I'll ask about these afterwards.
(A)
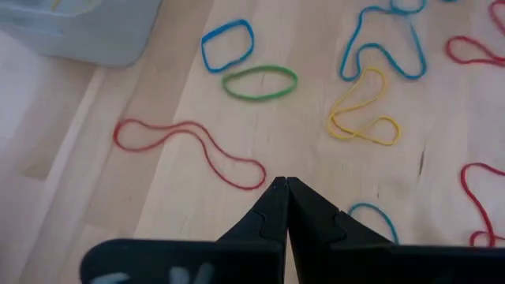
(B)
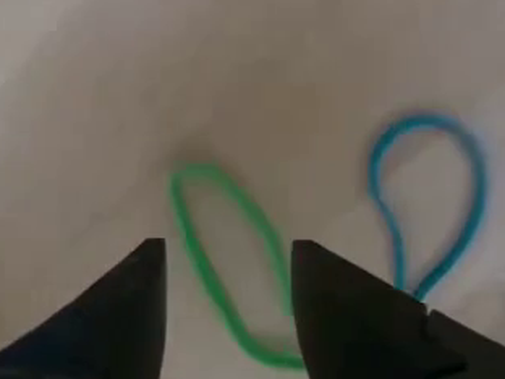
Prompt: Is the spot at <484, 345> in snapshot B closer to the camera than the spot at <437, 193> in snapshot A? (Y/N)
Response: Y

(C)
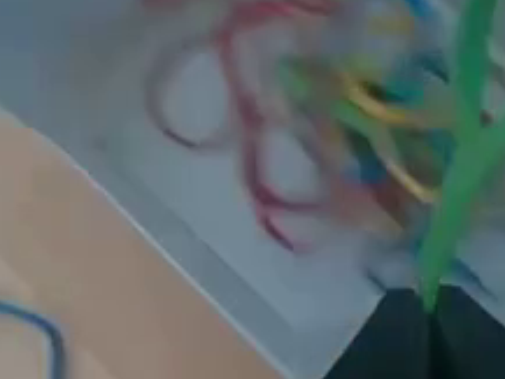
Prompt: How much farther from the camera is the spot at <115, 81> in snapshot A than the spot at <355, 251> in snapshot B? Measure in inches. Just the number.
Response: 3.6

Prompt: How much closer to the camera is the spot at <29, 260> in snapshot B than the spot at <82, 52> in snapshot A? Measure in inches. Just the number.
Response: 2.9

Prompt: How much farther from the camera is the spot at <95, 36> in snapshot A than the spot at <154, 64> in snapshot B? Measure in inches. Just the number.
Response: 2.7

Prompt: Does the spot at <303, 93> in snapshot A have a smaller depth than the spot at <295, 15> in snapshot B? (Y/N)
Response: N

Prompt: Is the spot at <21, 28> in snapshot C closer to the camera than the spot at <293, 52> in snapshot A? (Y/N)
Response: Y

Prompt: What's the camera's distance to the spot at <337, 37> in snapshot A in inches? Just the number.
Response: 10.6

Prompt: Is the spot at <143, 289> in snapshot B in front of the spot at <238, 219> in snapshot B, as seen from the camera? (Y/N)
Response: Y

